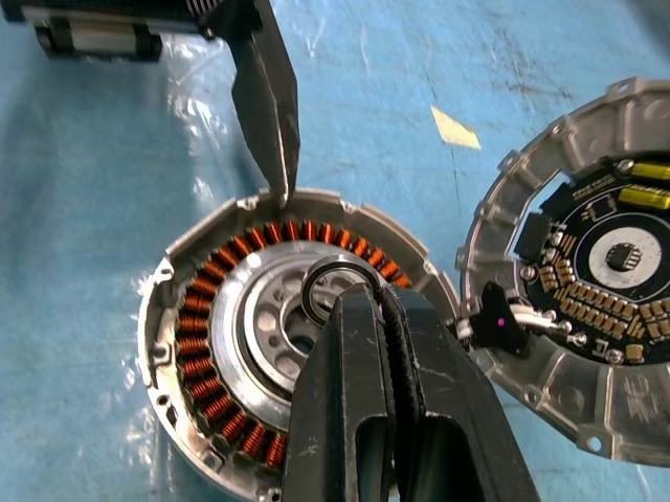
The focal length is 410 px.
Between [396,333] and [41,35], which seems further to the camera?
[41,35]

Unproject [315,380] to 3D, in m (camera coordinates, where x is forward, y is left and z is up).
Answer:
(0.065, 0.002, -0.020)

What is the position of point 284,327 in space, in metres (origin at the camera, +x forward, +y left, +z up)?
(0.112, 0.012, -0.021)

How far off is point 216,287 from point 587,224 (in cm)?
9.9

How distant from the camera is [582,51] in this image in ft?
1.079

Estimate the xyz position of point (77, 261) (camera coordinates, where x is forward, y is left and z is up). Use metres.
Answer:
(0.137, 0.084, -0.003)

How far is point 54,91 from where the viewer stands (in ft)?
0.551

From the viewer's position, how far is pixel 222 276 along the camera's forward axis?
115 mm

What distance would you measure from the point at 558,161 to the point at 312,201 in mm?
70

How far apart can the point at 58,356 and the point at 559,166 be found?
15.3cm

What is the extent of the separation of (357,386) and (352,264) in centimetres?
6.3

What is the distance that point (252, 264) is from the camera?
0.119 m

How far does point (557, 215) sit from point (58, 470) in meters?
0.150

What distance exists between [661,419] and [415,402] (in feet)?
0.187

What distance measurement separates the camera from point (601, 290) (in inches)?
3.82

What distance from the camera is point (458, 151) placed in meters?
0.215

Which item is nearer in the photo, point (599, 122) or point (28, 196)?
point (599, 122)

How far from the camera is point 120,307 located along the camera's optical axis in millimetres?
134

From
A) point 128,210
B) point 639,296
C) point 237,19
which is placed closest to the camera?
point 639,296

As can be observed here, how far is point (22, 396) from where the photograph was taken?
115 mm

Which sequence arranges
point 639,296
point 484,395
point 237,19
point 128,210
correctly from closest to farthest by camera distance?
point 484,395 → point 639,296 → point 237,19 → point 128,210

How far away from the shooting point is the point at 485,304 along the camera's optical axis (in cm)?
11.5

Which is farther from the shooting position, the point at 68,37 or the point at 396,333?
the point at 68,37
